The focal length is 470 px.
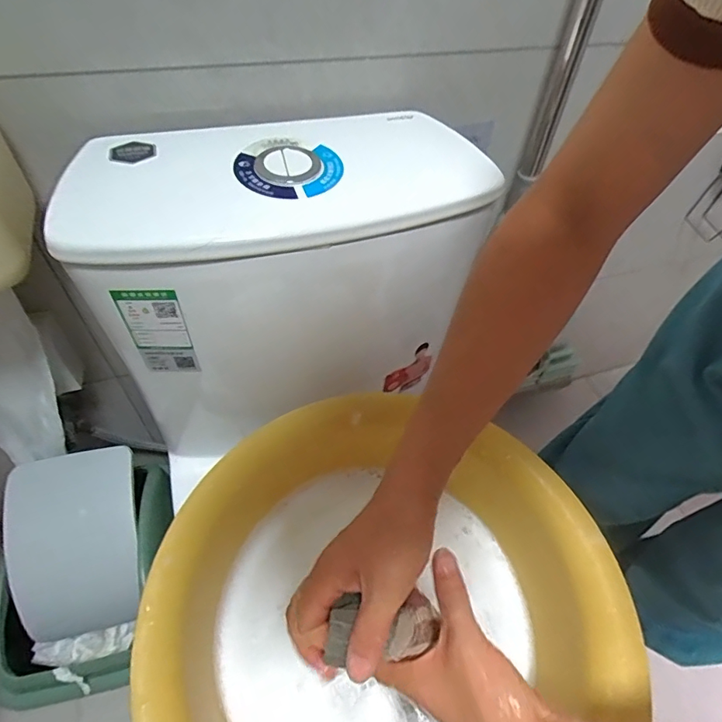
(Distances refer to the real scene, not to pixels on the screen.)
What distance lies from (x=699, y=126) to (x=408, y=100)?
12.42 inches

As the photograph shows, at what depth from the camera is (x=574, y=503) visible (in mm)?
411

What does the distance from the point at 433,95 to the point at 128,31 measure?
0.30 m

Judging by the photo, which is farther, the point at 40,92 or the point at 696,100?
the point at 40,92

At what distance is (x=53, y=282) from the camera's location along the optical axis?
50.0cm

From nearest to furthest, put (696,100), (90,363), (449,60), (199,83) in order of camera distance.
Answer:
(696,100)
(199,83)
(449,60)
(90,363)

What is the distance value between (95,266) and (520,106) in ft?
1.63

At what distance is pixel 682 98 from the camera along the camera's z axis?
0.25 metres

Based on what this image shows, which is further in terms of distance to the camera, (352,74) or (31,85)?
(352,74)

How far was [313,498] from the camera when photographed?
0.49 metres

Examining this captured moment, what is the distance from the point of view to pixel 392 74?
1.541ft

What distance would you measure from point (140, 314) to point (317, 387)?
0.917ft

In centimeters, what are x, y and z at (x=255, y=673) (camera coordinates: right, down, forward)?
(-8.9, 26.3, 39.1)

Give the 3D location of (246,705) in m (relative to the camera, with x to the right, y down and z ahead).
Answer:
(-0.093, 0.280, 0.378)

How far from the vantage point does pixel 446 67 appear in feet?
1.61

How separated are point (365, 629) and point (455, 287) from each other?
44.1 centimetres

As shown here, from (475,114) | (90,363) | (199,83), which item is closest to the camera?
(199,83)

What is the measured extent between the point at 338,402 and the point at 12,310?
12.83 inches

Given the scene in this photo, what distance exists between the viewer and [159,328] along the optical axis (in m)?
0.40

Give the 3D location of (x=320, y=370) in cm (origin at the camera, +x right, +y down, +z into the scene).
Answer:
(-5.3, 1.3, 60.6)

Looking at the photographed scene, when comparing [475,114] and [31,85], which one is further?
[475,114]

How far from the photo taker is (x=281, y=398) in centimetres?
61.7

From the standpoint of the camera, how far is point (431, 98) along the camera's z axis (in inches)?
19.99
